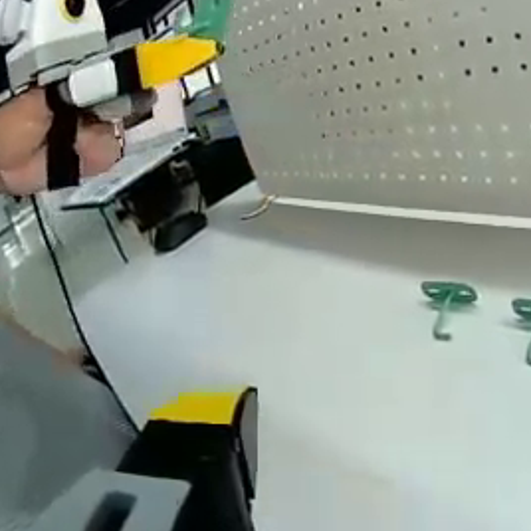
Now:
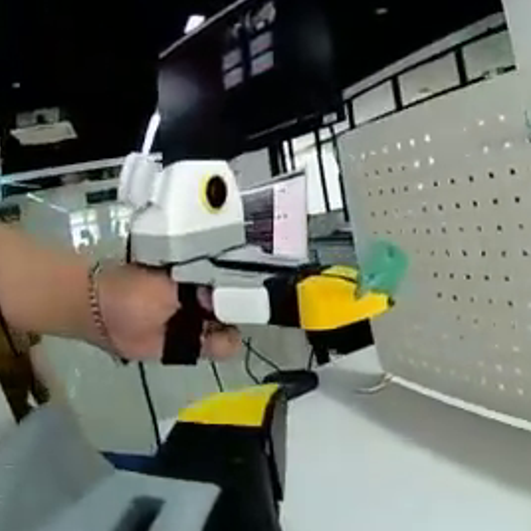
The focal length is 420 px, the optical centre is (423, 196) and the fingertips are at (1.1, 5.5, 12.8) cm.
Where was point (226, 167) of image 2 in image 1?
out of view
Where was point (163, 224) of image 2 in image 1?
[30, 42]
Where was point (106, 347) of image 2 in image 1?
[0, 190]
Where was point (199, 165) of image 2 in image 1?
out of view
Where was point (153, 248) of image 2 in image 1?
[24, 68]
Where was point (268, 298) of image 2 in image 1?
[114, 68]
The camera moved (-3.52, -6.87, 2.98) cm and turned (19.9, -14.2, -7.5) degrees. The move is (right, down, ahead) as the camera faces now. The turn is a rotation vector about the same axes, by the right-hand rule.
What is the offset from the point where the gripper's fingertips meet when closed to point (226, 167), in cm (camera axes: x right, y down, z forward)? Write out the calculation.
Same point in image 1: out of view, so can't triangulate
Depth by eye ≈ 26.2 cm
Right of the camera ≈ -13.3 cm
Down from the camera ≈ -2.0 cm
From the fingertips = (right, down, depth) − fingertips = (-13.3, -2.0, 26.2) − (1.1, 5.5, 12.8) = (-14.4, -7.5, 13.4) cm
If I closed now, would that point be between the fingertips? no
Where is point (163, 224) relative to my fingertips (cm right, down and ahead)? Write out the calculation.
Same point in image 1: (30, 42)
Lens distortion: too large to triangulate
Depth by eye ≈ 22.1 cm
Right of the camera ≈ -15.9 cm
Down from the camera ≈ 1.7 cm
From the fingertips = (right, down, depth) − fingertips = (-15.9, 1.7, 22.1) − (1.1, 5.5, 12.8) = (-17.0, -3.8, 9.3) cm
If I closed now, would that point be between the fingertips? no
